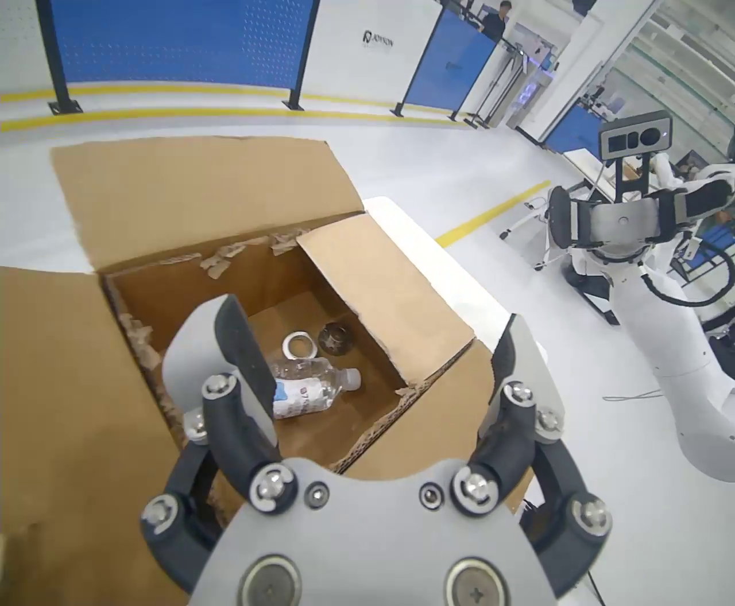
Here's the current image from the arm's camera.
### Please determine how far apart the spot at 146,93 and the bottle at 309,389 are. Report lengths in inches. No need to be exact. Leave out the unit.
88

### Please determine how far apart the spot at 378,281 and the spot at 464,280 are. Report lengths in inches. No need to be exact. Leave out the unit.
16

### Please determine how far apart the spot at 463,423 and the spot at 103,185 are. Report lengths in inches. No need to be exact. Leave out the unit.
15

